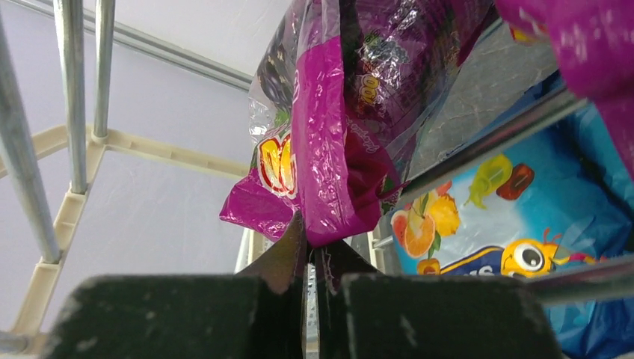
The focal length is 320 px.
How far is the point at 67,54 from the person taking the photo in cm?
15.0

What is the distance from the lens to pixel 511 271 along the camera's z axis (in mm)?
235

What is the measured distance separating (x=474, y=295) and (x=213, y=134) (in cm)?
71.9

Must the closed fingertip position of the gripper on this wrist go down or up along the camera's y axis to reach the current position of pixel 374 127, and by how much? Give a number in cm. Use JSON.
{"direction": "up", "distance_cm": 3.5}

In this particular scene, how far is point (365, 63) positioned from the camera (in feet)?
0.366

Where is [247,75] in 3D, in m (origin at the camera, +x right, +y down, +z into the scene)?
(-0.151, -0.235, 0.723)

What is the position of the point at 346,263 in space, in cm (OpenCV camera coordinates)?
(0.8, 2.2, 8.5)

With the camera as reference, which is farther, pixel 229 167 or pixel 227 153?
pixel 227 153

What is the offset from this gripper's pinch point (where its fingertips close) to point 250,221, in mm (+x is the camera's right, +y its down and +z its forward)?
(-31, 4, 13)

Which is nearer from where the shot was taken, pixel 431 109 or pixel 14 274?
pixel 431 109

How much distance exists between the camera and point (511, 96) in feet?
1.101

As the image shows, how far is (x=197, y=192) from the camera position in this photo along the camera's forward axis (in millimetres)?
674

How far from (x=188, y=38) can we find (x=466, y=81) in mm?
509

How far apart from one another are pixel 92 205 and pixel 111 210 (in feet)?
0.105

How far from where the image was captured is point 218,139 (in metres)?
0.707

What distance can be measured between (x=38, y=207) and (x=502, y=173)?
295 millimetres

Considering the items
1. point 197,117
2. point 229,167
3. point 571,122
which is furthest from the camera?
point 197,117

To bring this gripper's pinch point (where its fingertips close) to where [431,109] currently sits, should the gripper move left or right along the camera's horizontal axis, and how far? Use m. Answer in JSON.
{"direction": "right", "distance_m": 0.046}

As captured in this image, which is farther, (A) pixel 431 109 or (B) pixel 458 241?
(B) pixel 458 241

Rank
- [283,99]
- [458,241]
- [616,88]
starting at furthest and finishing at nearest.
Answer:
[458,241], [283,99], [616,88]

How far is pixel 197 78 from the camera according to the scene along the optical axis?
696 mm

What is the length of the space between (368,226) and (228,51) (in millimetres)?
635

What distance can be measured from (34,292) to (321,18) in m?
0.272

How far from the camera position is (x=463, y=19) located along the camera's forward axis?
4.54 inches

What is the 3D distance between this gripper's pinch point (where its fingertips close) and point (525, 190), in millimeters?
171

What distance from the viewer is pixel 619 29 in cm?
5.3

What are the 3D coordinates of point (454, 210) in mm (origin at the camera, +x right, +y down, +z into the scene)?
(121, 26, 282)
